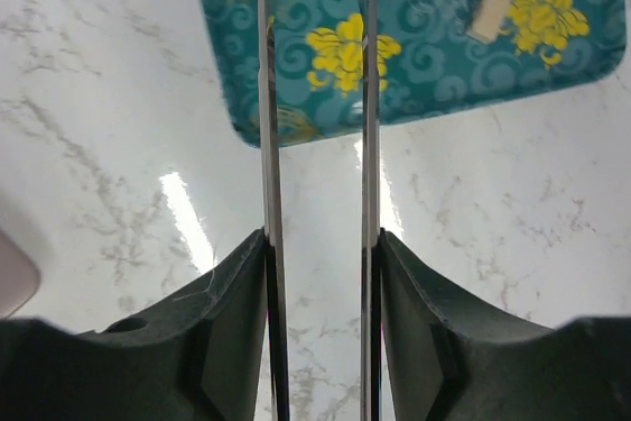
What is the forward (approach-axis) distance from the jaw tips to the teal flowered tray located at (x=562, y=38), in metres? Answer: 0.181
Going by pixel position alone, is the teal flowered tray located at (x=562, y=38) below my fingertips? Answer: no
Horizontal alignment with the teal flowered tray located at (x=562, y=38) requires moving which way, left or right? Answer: right
